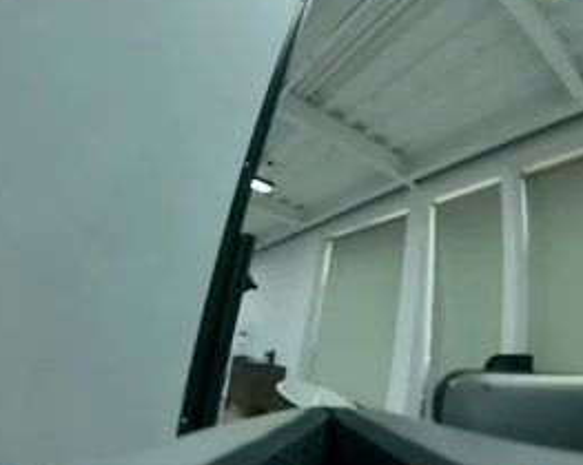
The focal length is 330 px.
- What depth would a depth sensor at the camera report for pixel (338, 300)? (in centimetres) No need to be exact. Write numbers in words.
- three hundred forty-five centimetres
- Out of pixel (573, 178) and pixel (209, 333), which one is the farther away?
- pixel (573, 178)
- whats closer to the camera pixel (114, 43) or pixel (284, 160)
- pixel (114, 43)
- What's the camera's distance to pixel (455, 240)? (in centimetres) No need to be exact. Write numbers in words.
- two hundred forty-six centimetres
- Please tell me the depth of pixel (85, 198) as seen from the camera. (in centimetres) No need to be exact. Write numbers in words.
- thirty centimetres
